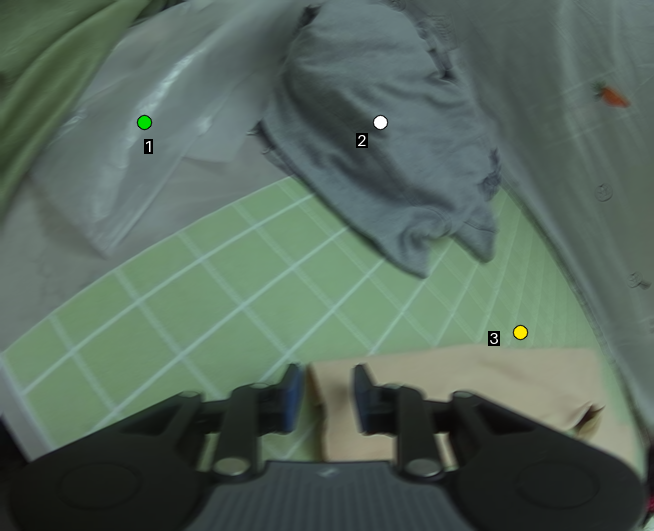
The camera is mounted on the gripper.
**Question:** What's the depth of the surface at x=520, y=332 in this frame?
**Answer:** The camera is 315 mm from the surface at x=520, y=332.

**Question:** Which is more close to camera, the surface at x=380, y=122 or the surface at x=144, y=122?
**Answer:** The surface at x=144, y=122 is nearer the lens.

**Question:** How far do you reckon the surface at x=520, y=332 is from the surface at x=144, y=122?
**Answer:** They're about 399 mm apart.

